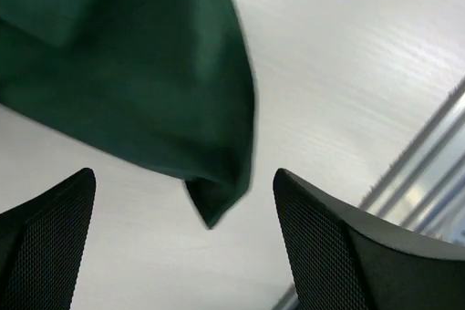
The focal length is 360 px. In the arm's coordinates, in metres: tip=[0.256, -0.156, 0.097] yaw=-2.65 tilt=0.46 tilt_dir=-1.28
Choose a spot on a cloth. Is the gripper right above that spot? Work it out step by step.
Cloth: pixel (90, 22)
Where the gripper would land: (172, 113)
Offset right in the image ≈ -0.042 m
Offset up in the image ≈ 0.053 m
Image right, in the arm's axes = (cos(yaw), sin(yaw)) = (cos(-2.65), sin(-2.65)) = (-0.882, -0.472)
Image up, in the arm's axes = (-sin(yaw), cos(yaw)) = (0.472, -0.882)
Move = offset right × image right + offset up × image up = -0.042 × (-0.882, -0.472) + 0.053 × (0.472, -0.882) = (0.062, -0.027) m
Goal = tip + move = (0.256, -0.156) + (0.062, -0.027) = (0.318, -0.183) m
Length of the move = √(0.062² + (-0.027)²) = 0.068 m
Lined up (within 0.02 m)? 0.068 ≥ 0.02, so no
